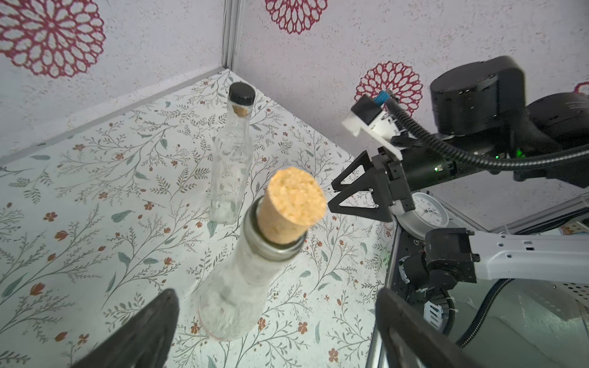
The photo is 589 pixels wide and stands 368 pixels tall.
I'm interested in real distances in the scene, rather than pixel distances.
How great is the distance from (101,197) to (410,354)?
47.9 cm

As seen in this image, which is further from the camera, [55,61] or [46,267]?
[55,61]

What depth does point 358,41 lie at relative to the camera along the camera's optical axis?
0.536 meters

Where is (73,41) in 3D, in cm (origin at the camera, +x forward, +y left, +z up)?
(38.2, 38.5, 24.6)

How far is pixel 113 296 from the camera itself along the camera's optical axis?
0.998 ft

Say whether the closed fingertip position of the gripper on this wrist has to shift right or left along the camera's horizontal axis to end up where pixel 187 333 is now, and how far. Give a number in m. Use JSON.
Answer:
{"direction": "left", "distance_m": 0.137}

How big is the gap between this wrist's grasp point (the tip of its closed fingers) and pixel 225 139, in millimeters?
203

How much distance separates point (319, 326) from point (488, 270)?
29.3 centimetres

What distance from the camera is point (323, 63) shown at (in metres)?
0.607

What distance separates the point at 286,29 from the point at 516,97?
1.866 ft

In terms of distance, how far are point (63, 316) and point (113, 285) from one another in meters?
0.059

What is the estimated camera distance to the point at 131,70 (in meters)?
0.497

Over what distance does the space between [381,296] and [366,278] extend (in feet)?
1.299

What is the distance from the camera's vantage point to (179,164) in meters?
0.458

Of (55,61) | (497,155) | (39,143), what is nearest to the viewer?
(497,155)

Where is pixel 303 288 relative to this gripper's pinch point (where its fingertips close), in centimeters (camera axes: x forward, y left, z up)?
(29.1, -4.3, -13.8)

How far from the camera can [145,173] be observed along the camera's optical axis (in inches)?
16.67

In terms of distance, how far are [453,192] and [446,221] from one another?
178 mm

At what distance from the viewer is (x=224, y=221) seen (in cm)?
39.7

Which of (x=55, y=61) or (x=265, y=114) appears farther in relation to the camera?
(x=265, y=114)

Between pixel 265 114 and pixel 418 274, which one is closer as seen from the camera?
pixel 418 274

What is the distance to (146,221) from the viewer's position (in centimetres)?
37.4

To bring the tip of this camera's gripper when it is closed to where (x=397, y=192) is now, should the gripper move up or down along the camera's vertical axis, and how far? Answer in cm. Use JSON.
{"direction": "up", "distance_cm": 3.8}

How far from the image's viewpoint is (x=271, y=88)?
73.4cm

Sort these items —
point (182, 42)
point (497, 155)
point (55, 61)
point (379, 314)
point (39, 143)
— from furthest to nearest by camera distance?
point (182, 42) > point (39, 143) > point (55, 61) > point (497, 155) > point (379, 314)

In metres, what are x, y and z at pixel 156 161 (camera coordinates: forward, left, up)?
(0.446, 0.267, 0.042)

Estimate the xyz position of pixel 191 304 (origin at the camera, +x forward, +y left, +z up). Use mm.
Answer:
(326, 140, -182)
